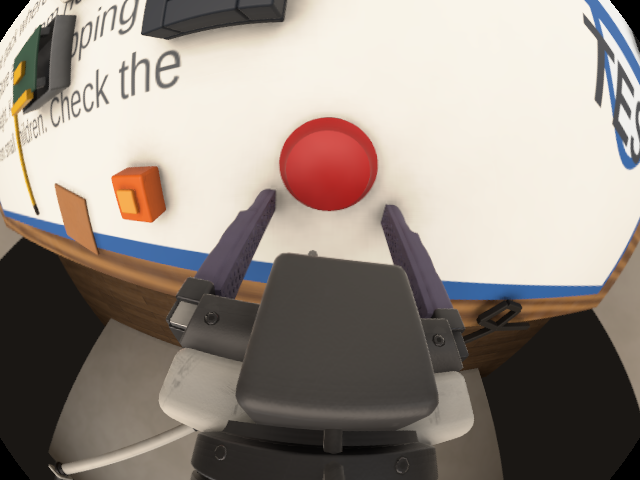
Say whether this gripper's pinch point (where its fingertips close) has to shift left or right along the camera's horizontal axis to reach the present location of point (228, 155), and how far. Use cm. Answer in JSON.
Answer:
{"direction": "left", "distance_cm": 7.4}

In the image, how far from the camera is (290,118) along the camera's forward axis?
0.433 ft

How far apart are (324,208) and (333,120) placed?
57 millimetres

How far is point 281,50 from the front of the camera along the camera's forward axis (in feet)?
0.35

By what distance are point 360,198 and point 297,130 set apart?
6.2cm

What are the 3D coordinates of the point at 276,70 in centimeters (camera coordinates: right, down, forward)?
(-2.7, -10.7, 11.3)

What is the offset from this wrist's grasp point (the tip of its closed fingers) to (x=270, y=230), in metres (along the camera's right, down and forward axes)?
(-0.048, 0.017, 0.015)

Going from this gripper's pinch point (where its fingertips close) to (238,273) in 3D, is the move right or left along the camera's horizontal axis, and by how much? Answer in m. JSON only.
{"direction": "left", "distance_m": 0.045}

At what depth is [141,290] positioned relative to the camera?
158.7 centimetres

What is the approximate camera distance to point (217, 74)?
0.11m

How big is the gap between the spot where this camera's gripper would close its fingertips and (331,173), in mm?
39

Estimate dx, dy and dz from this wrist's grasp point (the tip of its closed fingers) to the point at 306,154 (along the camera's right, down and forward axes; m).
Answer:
(-0.015, -0.025, -0.041)

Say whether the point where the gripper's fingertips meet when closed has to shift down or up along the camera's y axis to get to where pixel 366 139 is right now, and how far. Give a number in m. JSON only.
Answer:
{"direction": "up", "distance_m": 0.038}

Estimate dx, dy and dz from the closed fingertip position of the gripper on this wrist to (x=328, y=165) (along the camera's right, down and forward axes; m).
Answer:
(-0.002, -0.018, -0.039)

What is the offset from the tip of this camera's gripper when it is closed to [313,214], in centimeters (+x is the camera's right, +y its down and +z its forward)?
(-1.2, 0.6, 0.5)

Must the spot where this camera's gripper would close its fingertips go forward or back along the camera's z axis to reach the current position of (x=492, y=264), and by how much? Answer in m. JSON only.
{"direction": "forward", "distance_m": 0.024}

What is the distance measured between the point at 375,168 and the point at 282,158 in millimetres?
61

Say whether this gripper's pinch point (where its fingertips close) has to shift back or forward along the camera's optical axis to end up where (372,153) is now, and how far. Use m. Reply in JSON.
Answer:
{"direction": "back", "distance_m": 0.032}

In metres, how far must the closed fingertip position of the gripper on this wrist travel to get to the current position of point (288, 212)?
0.03

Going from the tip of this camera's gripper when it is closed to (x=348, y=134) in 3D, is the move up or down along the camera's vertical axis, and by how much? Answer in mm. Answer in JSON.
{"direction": "up", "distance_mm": 36}
